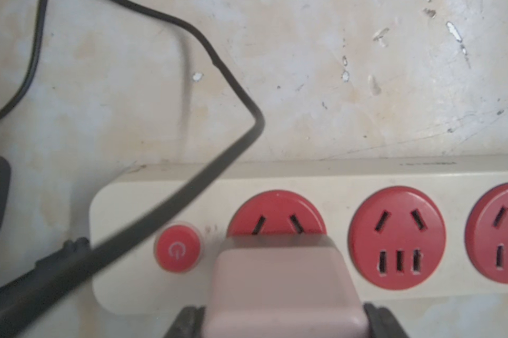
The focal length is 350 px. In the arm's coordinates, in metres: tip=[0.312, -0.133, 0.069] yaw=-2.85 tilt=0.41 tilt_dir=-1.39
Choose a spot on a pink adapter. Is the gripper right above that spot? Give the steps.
Pink adapter: pixel (282, 290)
Going straight down, the gripper lands at: (275, 318)
Gap right in the picture ≈ 0.002 m
Gap up in the picture ≈ 0.009 m
Picture right, in the arm's axes = (cos(yaw), sin(yaw)) = (cos(-2.85), sin(-2.85)) = (-0.958, -0.287)
Picture up, in the arm's axes = (-sin(yaw), cos(yaw)) = (0.287, -0.958)
Move = gap right · picture right + gap up · picture up = 0.002 · (-0.958, -0.287) + 0.009 · (0.287, -0.958) = (0.001, -0.009) m
New position = tip + move = (0.312, -0.133) + (0.001, -0.009) = (0.313, -0.142) m
Distance to move = √(0.001² + (-0.009)²) = 0.009 m
Lined up (within 0.02 m)? 0.009 < 0.02, so yes
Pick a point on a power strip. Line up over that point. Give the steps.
Power strip: pixel (462, 172)
Going straight down, the gripper lands at: (275, 318)
Gap right in the picture ≈ 0.072 m
Gap up in the picture ≈ 0.028 m
Picture right, in the arm's axes = (cos(yaw), sin(yaw)) = (cos(-2.85), sin(-2.85)) = (-0.958, -0.287)
Picture up, in the arm's axes = (-sin(yaw), cos(yaw)) = (0.287, -0.958)
Move = gap right · picture right + gap up · picture up = 0.072 · (-0.958, -0.287) + 0.028 · (0.287, -0.958) = (-0.061, -0.047) m
New position = tip + move = (0.312, -0.133) + (-0.061, -0.047) = (0.251, -0.180) m
Distance to move = √((-0.061)² + (-0.047)²) = 0.077 m
Lined up before the move (within 0.02 m)? 0.077 ≥ 0.02, so no
